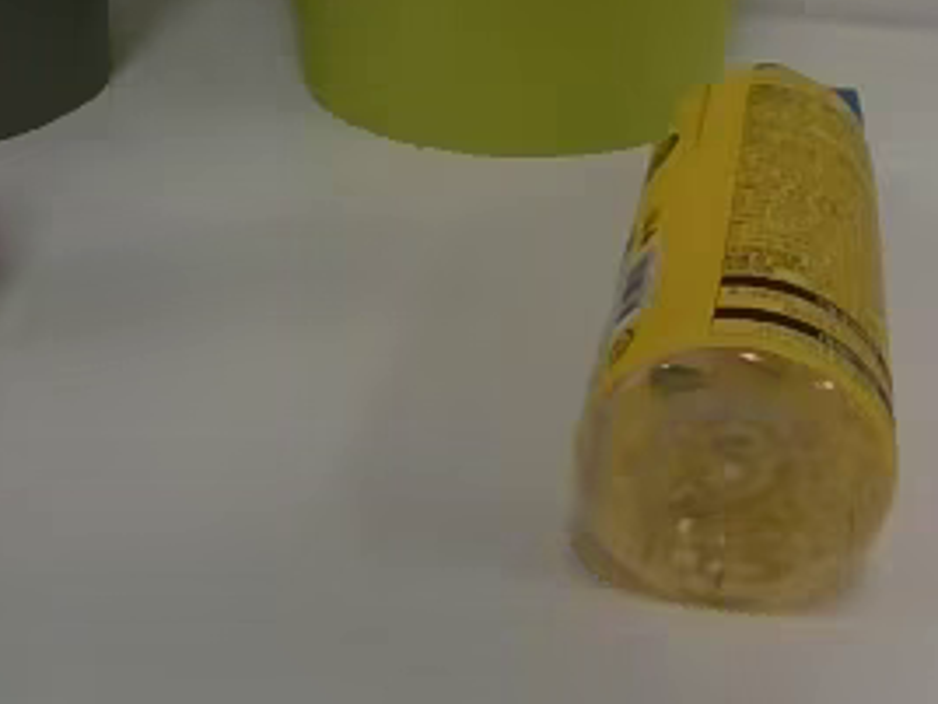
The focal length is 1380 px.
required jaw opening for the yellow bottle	5.7 centimetres
